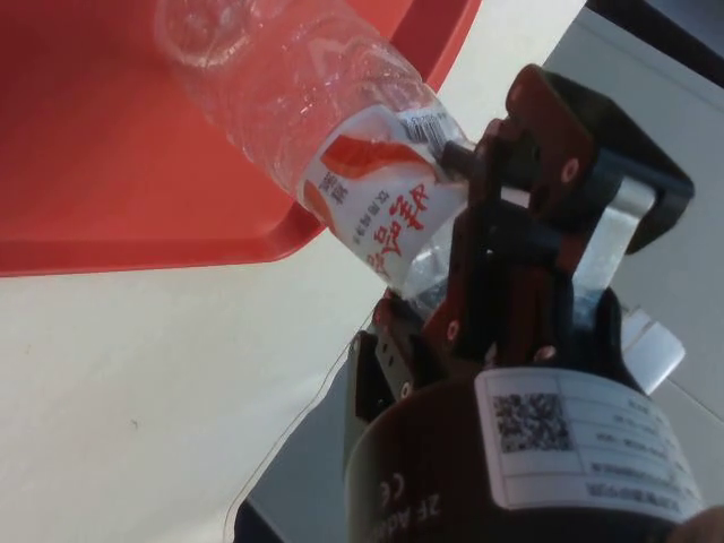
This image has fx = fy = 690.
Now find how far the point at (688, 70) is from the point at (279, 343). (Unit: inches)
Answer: 33.7 inches
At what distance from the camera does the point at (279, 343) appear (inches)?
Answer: 22.7 inches
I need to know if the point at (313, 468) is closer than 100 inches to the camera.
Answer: yes
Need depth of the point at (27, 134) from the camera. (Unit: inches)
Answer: 10.4 inches
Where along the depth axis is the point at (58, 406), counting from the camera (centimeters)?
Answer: 40.2 centimeters
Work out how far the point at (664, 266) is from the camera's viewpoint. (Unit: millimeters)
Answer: 1098 millimeters
